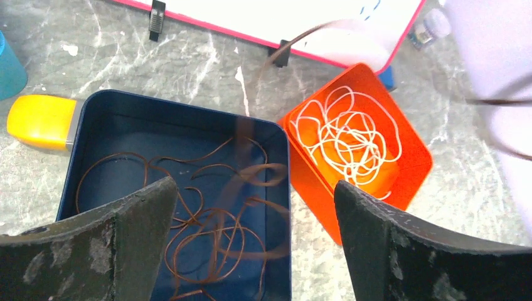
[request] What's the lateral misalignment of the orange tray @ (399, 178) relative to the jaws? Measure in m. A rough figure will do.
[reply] right by 0.21
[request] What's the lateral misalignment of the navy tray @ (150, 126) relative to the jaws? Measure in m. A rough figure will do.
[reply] left by 0.11
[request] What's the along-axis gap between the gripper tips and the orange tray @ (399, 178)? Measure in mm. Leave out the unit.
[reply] 152
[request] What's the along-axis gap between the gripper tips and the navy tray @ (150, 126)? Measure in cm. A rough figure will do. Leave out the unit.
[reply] 11
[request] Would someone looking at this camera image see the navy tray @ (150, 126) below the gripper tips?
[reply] no
